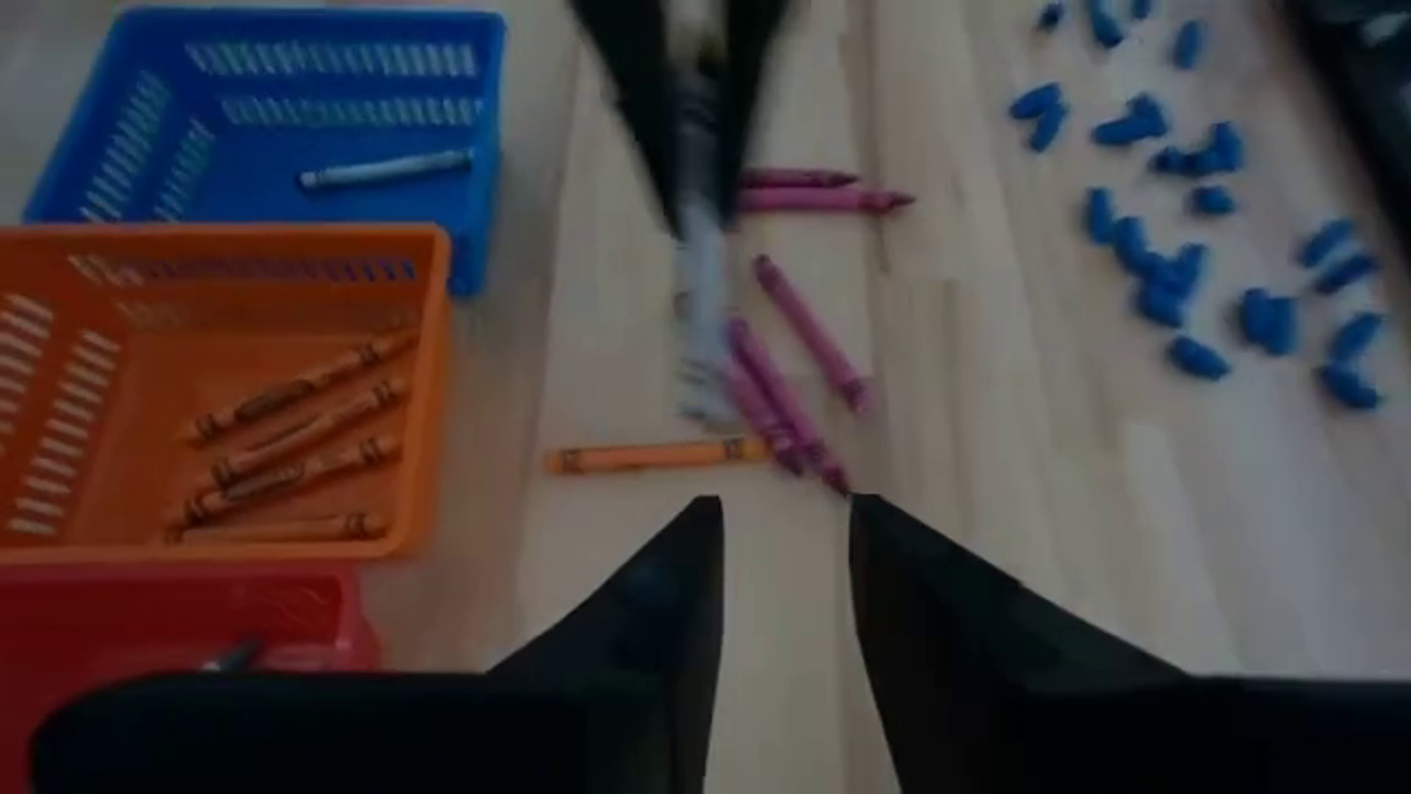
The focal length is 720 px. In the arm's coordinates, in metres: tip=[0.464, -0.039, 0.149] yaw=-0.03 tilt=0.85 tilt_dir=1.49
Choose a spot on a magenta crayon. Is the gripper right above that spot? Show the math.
Magenta crayon: pixel (841, 373)
Spot straight below the gripper: (722, 664)
Gap right in the picture ≈ 0.048 m
Gap up in the picture ≈ 0.109 m
Picture right, in the arm's axes = (cos(yaw), sin(yaw)) = (cos(-0.03), sin(-0.03)) = (1.000, -0.030)
Picture up, in the arm's axes = (-sin(yaw), cos(yaw)) = (0.030, 1.000)
Move = gap right × picture right + gap up × picture up = 0.048 × (1.000, -0.030) + 0.109 × (0.030, 1.000) = (0.051, 0.108) m
Target = tip + move = (0.464, -0.039) + (0.051, 0.108) = (0.515, 0.069) m
Distance to move = √(0.051² + 0.108²) = 0.119 m
Lined up (within 0.02 m)? 0.119 ≥ 0.02, so no
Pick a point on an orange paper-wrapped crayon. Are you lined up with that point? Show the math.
Orange paper-wrapped crayon: pixel (325, 422)
Spot straight below the gripper: (722, 664)
Gap right in the picture ≈ -0.148 m
Gap up in the picture ≈ 0.082 m
Picture right, in the arm's axes = (cos(yaw), sin(yaw)) = (cos(-0.03), sin(-0.03)) = (1.000, -0.030)
Picture up, in the arm's axes = (-sin(yaw), cos(yaw)) = (0.030, 1.000)
Move = gap right × picture right + gap up × picture up = -0.148 × (1.000, -0.030) + 0.082 × (0.030, 1.000) = (-0.146, 0.086) m
Target = tip + move = (0.464, -0.039) + (-0.146, 0.086) = (0.318, 0.047) m
Distance to move = √((-0.146)² + 0.086²) = 0.169 m
Lined up (within 0.02 m)? 0.169 ≥ 0.02, so no
